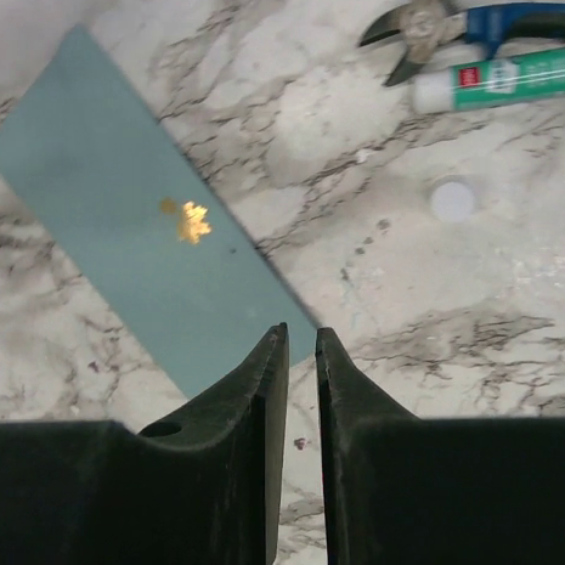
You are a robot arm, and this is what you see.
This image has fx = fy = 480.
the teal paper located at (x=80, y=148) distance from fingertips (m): 0.209
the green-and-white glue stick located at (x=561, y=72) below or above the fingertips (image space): above
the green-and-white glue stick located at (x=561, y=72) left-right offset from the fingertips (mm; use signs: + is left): -105
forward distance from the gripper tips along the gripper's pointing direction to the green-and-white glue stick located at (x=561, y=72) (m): 0.107
